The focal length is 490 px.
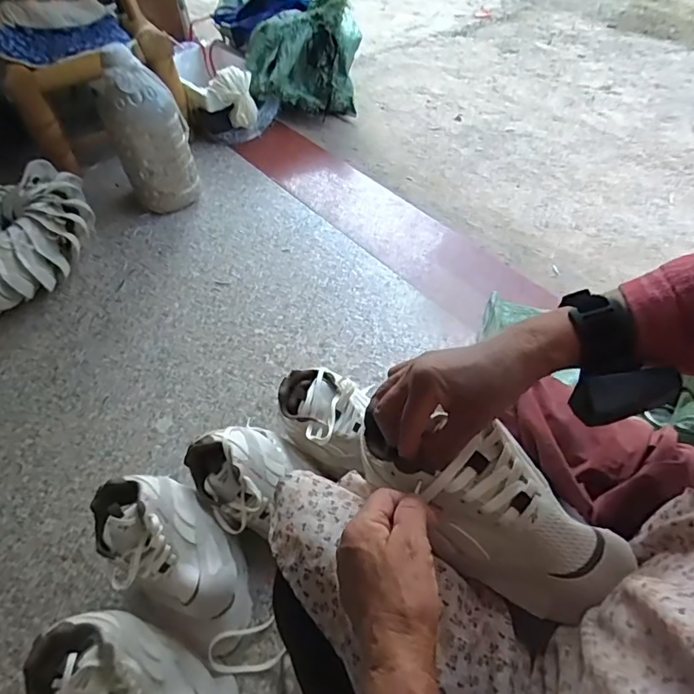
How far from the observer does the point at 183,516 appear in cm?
71.8

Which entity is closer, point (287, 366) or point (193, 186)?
point (287, 366)

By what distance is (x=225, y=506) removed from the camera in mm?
753

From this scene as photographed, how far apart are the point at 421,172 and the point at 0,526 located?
1.371 metres

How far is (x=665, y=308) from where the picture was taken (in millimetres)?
357

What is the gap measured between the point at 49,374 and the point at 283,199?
764mm

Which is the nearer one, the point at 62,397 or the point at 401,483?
the point at 401,483

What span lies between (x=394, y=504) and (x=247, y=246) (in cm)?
103.7

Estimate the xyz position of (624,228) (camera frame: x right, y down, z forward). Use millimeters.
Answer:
(764, -330, 1395)

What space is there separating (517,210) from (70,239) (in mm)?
1216

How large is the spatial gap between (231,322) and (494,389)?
33.25 inches

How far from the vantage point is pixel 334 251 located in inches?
49.39

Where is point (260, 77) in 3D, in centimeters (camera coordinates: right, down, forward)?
(-28.5, -87.9, 155.0)

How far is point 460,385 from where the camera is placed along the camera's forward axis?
1.201ft

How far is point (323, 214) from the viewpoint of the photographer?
1.359 m

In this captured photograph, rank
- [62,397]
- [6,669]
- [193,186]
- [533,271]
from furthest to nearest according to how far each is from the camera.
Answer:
[193,186]
[533,271]
[62,397]
[6,669]

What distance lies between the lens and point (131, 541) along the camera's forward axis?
687 millimetres

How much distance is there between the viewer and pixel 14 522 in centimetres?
85.9

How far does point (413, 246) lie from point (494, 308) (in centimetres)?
29.0

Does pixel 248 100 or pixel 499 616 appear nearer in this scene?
pixel 499 616

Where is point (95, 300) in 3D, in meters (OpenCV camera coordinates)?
(-0.631, -0.117, 1.193)

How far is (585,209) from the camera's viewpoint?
1446mm

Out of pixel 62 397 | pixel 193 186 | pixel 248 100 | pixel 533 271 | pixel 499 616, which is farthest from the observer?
pixel 248 100
